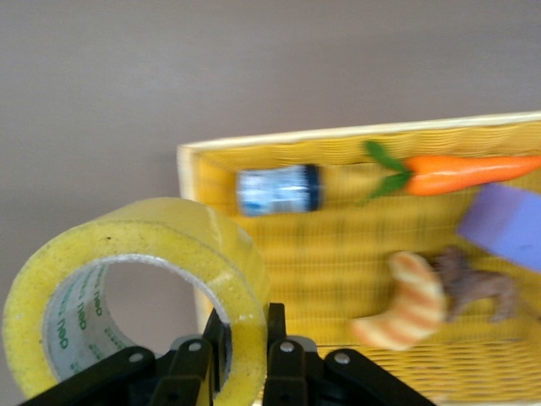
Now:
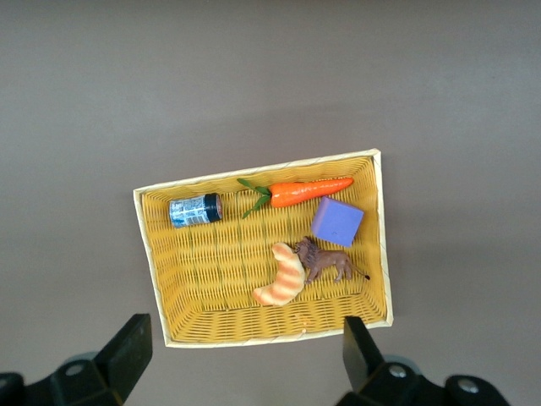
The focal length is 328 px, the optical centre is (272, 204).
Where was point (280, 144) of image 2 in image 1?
[425, 91]
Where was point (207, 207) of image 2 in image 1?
[310, 186]
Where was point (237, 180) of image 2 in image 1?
[365, 144]
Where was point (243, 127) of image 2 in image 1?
[368, 57]
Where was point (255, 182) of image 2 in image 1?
[390, 149]
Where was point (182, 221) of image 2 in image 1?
[258, 206]
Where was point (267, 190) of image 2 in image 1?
[402, 166]
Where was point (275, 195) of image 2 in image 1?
[419, 176]
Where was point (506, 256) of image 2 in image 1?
out of view
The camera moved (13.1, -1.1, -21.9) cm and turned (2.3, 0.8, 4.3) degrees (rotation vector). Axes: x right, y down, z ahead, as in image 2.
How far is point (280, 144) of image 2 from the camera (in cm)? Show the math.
In image 1: (425, 91)
Lens distortion: small
Without the rotation = (425, 91) rotated by (-2.3, -0.8, -4.3) degrees = (409, 95)
Shift in x = 409 - 280 = 129 px
Pixels from centre = 409 - 272 = 137 px
Depth = (focal length × move right - pixels from centre × move ahead) / shift = (328 × 13.1 - 137 × (-21.9)) / 129 = (4296.8 - (-3000.3)) / 129 = 7297.1 / 129 = 56.6 cm
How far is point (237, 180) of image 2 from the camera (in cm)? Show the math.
In image 1: (365, 144)
Lens distortion: small
Without the rotation = (365, 144) rotated by (-2.3, -0.8, -4.3) degrees = (355, 151)
Shift in x = 355 - 237 = 118 px
Pixels from centre = 355 - 272 = 83 px
Depth = (focal length × move right - pixels from centre × move ahead) / shift = (328 × 13.1 - 83 × (-21.9)) / 118 = (4296.8 - (-1817.7)) / 118 = 6114.5 / 118 = 51.8 cm
